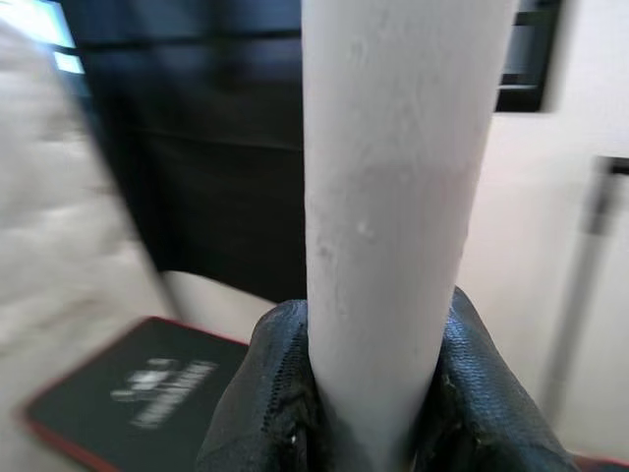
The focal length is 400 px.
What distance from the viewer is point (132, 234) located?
960 millimetres

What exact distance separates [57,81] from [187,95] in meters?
0.280

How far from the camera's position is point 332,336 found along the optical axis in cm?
6.1

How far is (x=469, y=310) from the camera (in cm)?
9.6

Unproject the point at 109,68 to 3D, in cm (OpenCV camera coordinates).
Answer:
(-45.0, -35.9, 87.2)

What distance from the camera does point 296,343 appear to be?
2.60 inches

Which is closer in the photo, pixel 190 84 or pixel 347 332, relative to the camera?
pixel 347 332

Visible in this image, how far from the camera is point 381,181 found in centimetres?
6.6

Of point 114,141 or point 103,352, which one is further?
point 114,141

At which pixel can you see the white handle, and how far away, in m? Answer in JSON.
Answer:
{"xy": [393, 197], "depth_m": 0.066}

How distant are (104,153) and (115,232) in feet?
0.593

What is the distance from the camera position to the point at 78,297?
84.4 cm

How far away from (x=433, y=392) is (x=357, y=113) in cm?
4.7

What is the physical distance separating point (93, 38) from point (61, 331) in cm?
62.3

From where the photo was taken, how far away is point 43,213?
802mm

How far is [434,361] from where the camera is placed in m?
0.065

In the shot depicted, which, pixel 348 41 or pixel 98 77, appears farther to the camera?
pixel 98 77

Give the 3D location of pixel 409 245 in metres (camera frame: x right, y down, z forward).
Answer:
(0.015, 0.002, 0.064)
